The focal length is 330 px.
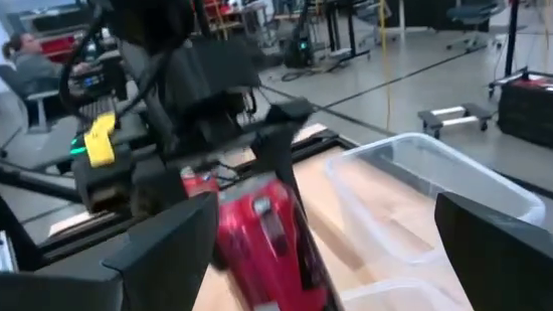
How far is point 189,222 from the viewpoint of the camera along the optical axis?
8.5cm

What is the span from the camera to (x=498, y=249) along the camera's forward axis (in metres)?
0.075

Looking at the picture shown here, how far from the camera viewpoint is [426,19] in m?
5.298

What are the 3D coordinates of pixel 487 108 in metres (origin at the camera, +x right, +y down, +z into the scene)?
(1.919, -0.430, 2.827)

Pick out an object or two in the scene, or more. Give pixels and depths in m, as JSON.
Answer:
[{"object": "carried can", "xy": [270, 250], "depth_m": 0.208}]

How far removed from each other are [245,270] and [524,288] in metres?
0.166

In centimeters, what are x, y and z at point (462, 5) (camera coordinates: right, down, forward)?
(276.7, -223.5, 462.4)

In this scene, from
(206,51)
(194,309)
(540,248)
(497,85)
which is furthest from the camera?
(497,85)

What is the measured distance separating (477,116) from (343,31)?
3300mm

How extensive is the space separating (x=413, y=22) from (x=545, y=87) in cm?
397.1

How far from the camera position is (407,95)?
3.538 m

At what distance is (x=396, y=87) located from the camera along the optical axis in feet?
12.593

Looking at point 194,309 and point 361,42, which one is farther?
point 361,42

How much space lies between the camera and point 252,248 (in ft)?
0.677

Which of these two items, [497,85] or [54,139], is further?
[497,85]

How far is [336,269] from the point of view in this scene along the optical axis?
0.517 m

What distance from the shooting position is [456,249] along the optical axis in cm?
9.1

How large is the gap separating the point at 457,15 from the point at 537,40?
4.632 ft
